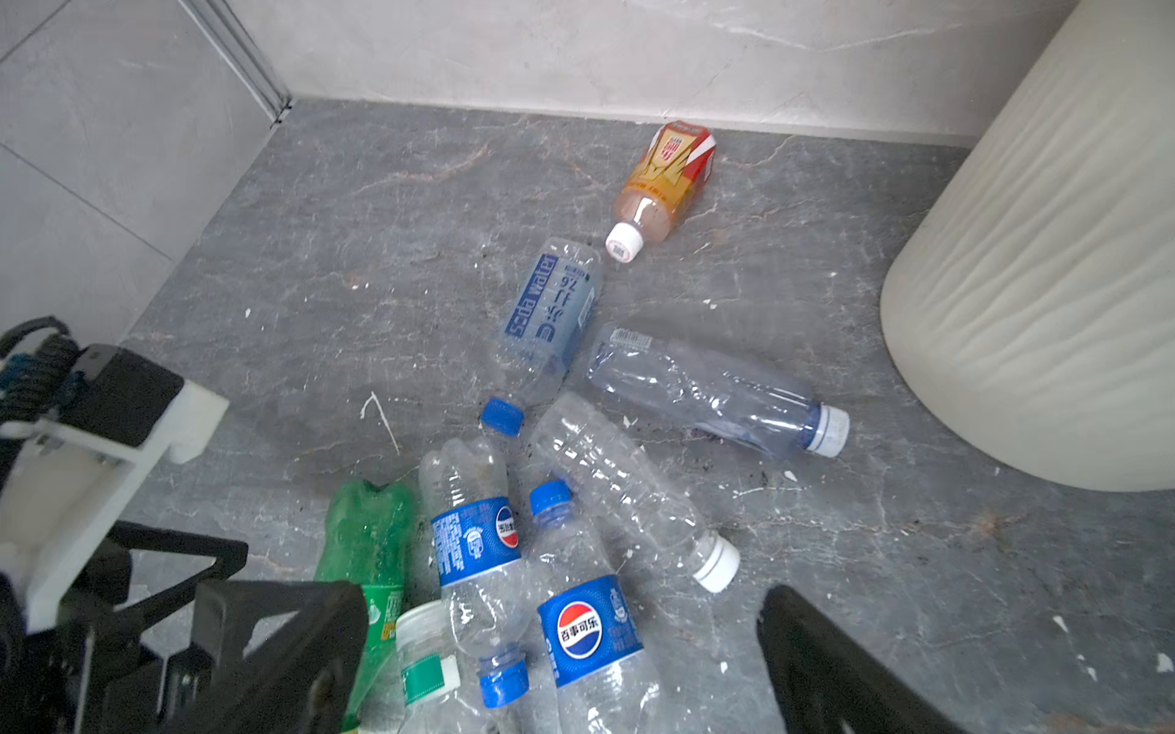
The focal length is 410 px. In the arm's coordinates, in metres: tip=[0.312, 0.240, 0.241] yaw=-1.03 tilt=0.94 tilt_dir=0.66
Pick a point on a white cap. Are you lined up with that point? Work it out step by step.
White cap: pixel (716, 574)
Spot straight below the gripper: (605, 591)
Error right in the image: about 0.070 m
Error up in the image: about 0.008 m
Image right, in the arm's axes = (cos(yaw), sin(yaw)) = (cos(-1.03), sin(-1.03)) = (0.515, -0.857)
Image up, in the arm's axes = (-sin(yaw), cos(yaw)) = (0.857, 0.515)
Move = error right * image right + error up * image up = 0.070 * (0.515, -0.857) + 0.008 * (0.857, 0.515) = (0.043, -0.056) m
New position = tip + move = (0.312, 0.240) + (0.043, -0.056) = (0.355, 0.184) m
Distance to move = sqrt(0.043^2 + (-0.056)^2) = 0.071 m
Lined up (within 0.02 m)? 0.071 >= 0.02, so no
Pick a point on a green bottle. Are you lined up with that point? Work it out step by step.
Green bottle: pixel (373, 513)
Spot straight below the gripper: (605, 591)
Error right in the image: about -0.164 m
Error up in the image: about 0.047 m
Image right, in the arm's axes = (cos(yaw), sin(yaw)) = (cos(-1.03), sin(-1.03)) = (0.515, -0.857)
Image up, in the arm's axes = (-sin(yaw), cos(yaw)) = (0.857, 0.515)
Move = error right * image right + error up * image up = -0.164 * (0.515, -0.857) + 0.047 * (0.857, 0.515) = (-0.044, 0.165) m
New position = tip + move = (0.312, 0.240) + (-0.044, 0.165) = (0.268, 0.405) m
Distance to move = sqrt((-0.044)^2 + 0.165^2) = 0.171 m
Lined up (within 0.02 m)? 0.171 >= 0.02, so no
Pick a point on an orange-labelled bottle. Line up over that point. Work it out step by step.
Orange-labelled bottle: pixel (671, 174)
Spot straight below the gripper: (605, 591)
Error right in the image: about 0.075 m
Error up in the image: about 0.309 m
Image right, in the arm's axes = (cos(yaw), sin(yaw)) = (cos(-1.03), sin(-1.03)) = (0.515, -0.857)
Image up, in the arm's axes = (-sin(yaw), cos(yaw)) = (0.857, 0.515)
Move = error right * image right + error up * image up = 0.075 * (0.515, -0.857) + 0.309 * (0.857, 0.515) = (0.303, 0.095) m
New position = tip + move = (0.312, 0.240) + (0.303, 0.095) = (0.615, 0.335) m
Distance to move = sqrt(0.303^2 + 0.095^2) = 0.318 m
Already lined up (within 0.02 m)? 0.318 >= 0.02, so no
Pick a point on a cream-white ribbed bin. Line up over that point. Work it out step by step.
Cream-white ribbed bin: pixel (1030, 289)
Spot straight below the gripper: (605, 591)
Error right in the image: about 0.228 m
Error up in the image: about 0.130 m
Image right, in the arm's axes = (cos(yaw), sin(yaw)) = (cos(-1.03), sin(-1.03)) = (0.515, -0.857)
Image up, in the arm's axes = (-sin(yaw), cos(yaw)) = (0.857, 0.515)
Move = error right * image right + error up * image up = 0.228 * (0.515, -0.857) + 0.130 * (0.857, 0.515) = (0.229, -0.128) m
New position = tip + move = (0.312, 0.240) + (0.229, -0.128) = (0.541, 0.112) m
Distance to move = sqrt(0.229^2 + (-0.128)^2) = 0.262 m
Already lined up (within 0.02 m)? 0.262 >= 0.02, so no
